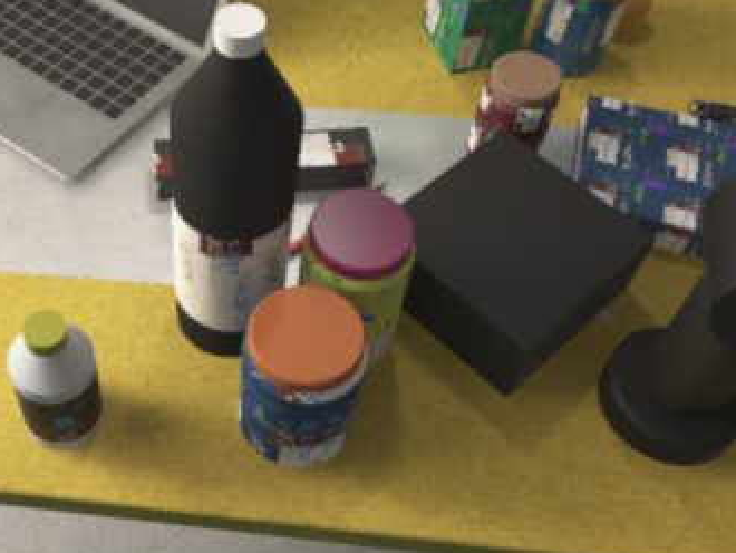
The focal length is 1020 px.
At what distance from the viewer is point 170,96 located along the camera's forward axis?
3.162 feet

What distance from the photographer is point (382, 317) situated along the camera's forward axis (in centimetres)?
76.3

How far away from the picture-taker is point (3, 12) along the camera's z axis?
1.000 metres

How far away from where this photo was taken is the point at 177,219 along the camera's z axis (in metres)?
0.705

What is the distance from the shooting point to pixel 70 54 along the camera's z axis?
0.976 m

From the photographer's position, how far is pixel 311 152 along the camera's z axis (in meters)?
0.908

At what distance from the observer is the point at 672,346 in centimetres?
76.1

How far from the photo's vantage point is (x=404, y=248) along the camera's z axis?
724 millimetres
